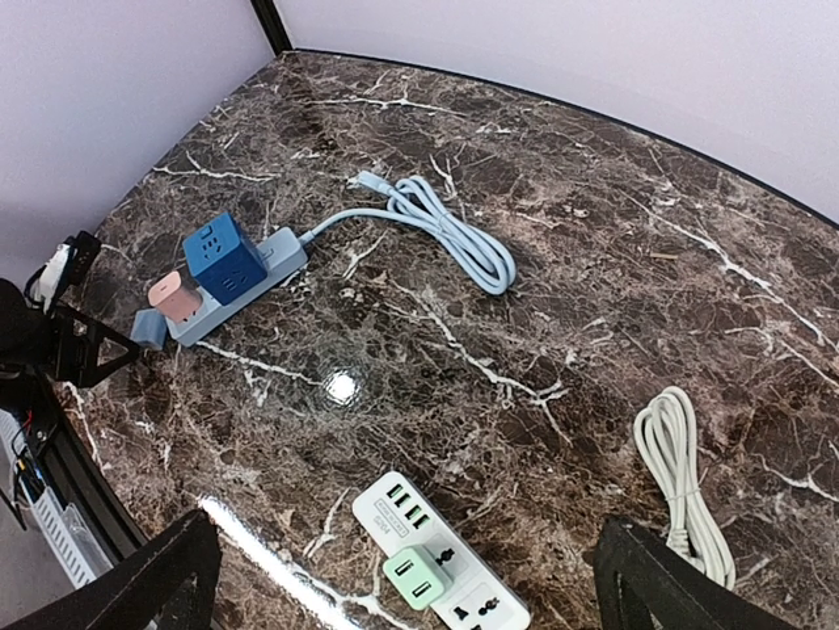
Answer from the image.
If I drag the plug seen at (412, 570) straight away from the blue cube socket, which way does it move in the image, right or left?

right

If a spotlight sweeping sideways lit the plug first and then the blue cube socket, which way was it moving, right or left?

left

If this image loads line by line from the bottom up, which of the plug or the blue cube socket appears on screen first?

the plug

In pixel coordinates where y counts downward from the top row, which of the plug or the blue cube socket has the smaller y value?

the blue cube socket

